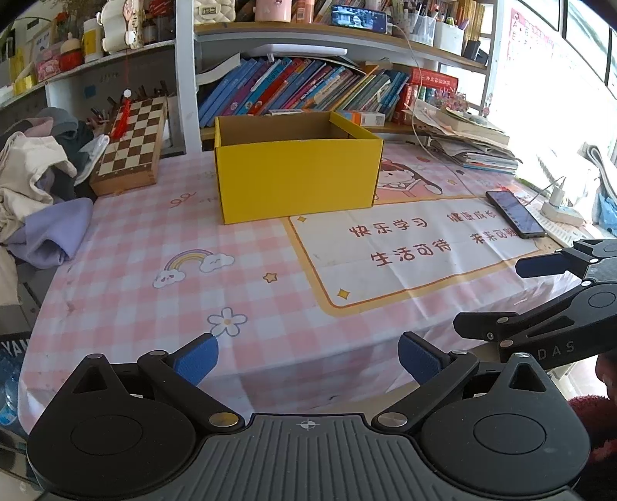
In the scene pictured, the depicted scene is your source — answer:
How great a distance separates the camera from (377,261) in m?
0.36

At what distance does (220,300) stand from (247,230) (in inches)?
5.16

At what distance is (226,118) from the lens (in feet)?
1.58

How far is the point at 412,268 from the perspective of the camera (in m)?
0.35

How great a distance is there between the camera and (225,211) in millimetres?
388

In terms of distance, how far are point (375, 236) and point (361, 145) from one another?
132mm

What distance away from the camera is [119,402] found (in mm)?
58

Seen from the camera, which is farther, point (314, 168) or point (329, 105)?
point (329, 105)

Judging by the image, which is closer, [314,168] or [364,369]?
[364,369]

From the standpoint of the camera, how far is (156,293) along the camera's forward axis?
297 millimetres

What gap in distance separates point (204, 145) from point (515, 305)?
30.28 inches

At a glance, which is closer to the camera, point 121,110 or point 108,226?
point 108,226

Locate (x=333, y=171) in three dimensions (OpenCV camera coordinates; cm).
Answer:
(3.4, -13.4, 39.5)

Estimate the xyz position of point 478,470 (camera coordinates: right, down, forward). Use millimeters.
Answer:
(33, 40, 38)

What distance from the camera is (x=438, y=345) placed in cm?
31.1

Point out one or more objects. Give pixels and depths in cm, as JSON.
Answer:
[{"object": "pink checked tablecloth", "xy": [128, 277], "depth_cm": 31.1}]

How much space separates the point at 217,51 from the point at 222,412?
0.98 metres

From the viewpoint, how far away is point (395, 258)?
0.36 metres
